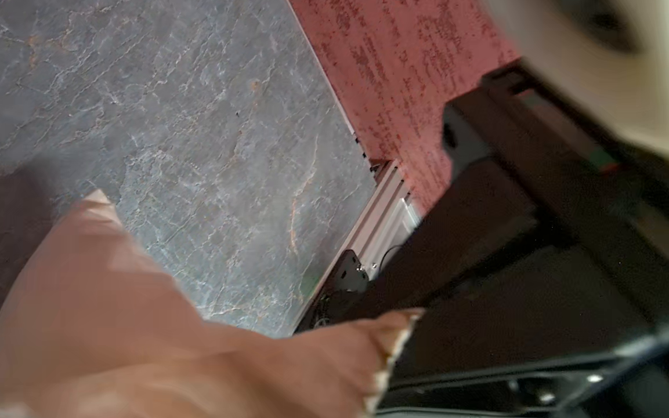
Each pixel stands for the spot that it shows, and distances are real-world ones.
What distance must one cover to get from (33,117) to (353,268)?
460 mm

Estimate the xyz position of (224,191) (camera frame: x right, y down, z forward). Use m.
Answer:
(-0.138, -0.021, 0.471)

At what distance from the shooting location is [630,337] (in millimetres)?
80

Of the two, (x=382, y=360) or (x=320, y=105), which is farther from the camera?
(x=320, y=105)

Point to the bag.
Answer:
[179, 364]

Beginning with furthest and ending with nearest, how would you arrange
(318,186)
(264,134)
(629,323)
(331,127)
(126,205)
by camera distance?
(331,127), (318,186), (264,134), (126,205), (629,323)

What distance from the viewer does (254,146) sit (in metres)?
0.516

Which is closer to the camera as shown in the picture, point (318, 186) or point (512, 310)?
point (512, 310)

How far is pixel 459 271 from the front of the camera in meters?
0.096

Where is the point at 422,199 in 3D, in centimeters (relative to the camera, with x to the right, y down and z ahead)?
(16.5, -1.6, 80.1)

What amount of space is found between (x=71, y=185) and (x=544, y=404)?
0.382m

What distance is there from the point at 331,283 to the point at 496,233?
50.7cm

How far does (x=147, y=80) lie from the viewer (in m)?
0.409

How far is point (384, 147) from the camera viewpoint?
2.509ft

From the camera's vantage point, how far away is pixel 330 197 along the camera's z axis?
624mm

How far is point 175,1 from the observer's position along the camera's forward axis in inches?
17.57

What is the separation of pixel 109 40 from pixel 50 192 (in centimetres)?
16.1

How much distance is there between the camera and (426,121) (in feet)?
2.288
